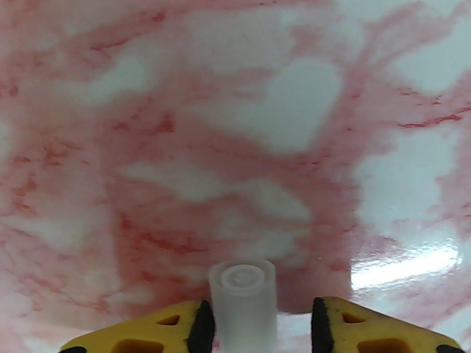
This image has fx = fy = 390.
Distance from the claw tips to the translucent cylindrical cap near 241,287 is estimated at 0.7 inches.
